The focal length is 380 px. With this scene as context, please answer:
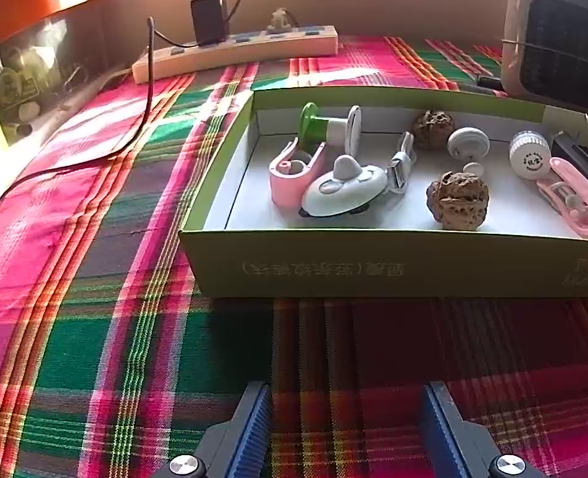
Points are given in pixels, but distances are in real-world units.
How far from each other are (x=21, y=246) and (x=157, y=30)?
0.49 metres

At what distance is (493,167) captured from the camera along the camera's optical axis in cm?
21.2

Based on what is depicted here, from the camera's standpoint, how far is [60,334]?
153mm

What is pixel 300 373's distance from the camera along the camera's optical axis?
12.9cm

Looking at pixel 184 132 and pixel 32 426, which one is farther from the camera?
pixel 184 132

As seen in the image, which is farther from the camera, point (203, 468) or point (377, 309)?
point (377, 309)

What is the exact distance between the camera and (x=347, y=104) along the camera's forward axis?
23.5 centimetres

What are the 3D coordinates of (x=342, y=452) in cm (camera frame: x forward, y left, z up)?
(10.6, -1.4, -6.7)

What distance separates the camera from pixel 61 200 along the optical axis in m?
0.24

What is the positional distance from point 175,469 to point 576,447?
129 mm

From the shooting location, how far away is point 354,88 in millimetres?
230

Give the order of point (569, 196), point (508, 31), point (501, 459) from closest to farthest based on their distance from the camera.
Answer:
point (501, 459)
point (569, 196)
point (508, 31)

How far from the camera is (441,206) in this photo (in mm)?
159

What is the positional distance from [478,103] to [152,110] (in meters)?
0.28

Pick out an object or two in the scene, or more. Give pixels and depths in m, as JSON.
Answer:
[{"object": "white knob", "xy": [467, 145], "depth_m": 0.202}, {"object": "walnut", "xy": [457, 200], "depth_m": 0.155}, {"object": "white round cap", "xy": [529, 154], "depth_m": 0.192}, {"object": "shallow green box", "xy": [426, 265], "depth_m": 0.131}, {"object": "charger", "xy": [209, 18], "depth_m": 0.405}, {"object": "pale-green gadget", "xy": [346, 188], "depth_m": 0.167}]

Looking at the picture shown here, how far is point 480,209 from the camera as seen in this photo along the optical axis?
15.7cm

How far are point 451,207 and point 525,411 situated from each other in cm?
9.1

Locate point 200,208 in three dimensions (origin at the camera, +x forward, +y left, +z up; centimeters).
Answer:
(15.2, 3.8, 1.3)
